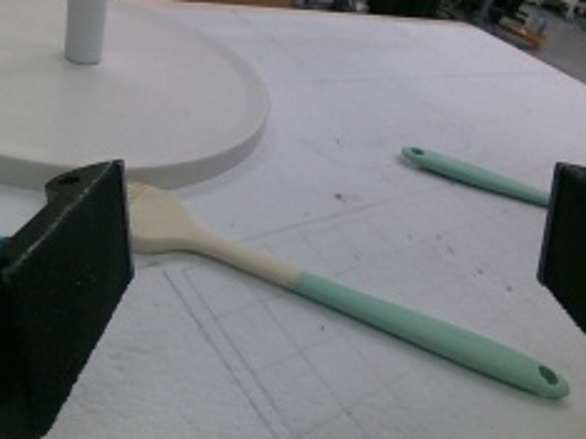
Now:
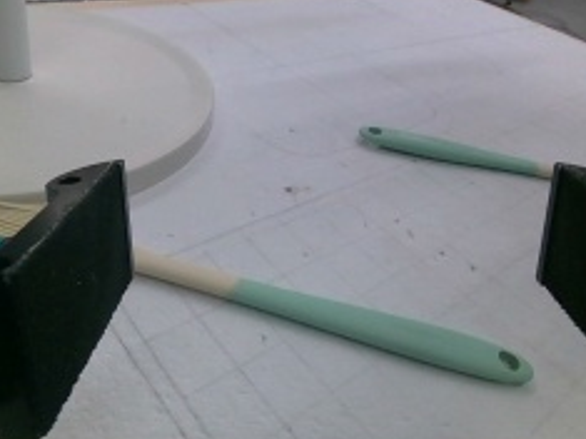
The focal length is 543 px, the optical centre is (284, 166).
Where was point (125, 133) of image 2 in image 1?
[190, 125]
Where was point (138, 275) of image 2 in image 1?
[204, 259]
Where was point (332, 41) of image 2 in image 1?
[372, 63]
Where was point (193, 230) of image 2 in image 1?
[252, 222]
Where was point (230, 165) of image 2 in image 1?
[283, 167]
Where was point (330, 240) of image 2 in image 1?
[378, 247]
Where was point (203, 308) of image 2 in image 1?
[265, 294]
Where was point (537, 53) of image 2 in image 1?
[561, 98]
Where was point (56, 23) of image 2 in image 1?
[119, 15]
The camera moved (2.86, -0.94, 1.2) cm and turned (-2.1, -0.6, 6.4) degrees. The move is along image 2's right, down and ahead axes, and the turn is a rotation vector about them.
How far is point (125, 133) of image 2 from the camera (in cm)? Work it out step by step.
Same point in image 1: (190, 125)
Lens distortion: small
With the camera's turn undone = (190, 125) rotated by (2.1, 0.6, -6.4) degrees = (190, 116)
Disparity in x = 190 - 125 = 65 px
Pixels from centre = 190 - 284 = -94 px
Depth = (focal length · move right - pixels from centre · move ahead) / disparity = (543 · 2.86 - (-94) · 1.2) / 65 = (1552.98 - (-112.8)) / 65 = 1665.78 / 65 = 25.6 cm
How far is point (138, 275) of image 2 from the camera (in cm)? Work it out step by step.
Same point in image 1: (204, 259)
Lens distortion: small
With the camera's turn undone = (204, 259) rotated by (2.1, 0.6, -6.4) degrees = (220, 246)
Disparity in x = 220 - 138 = 82 px
Pixels from centre = 220 - 284 = -64 px
Depth = (focal length · move right - pixels from centre · move ahead) / disparity = (543 · 2.86 - (-64) · 1.2) / 82 = (1552.98 - (-76.8)) / 82 = 1629.78 / 82 = 19.9 cm
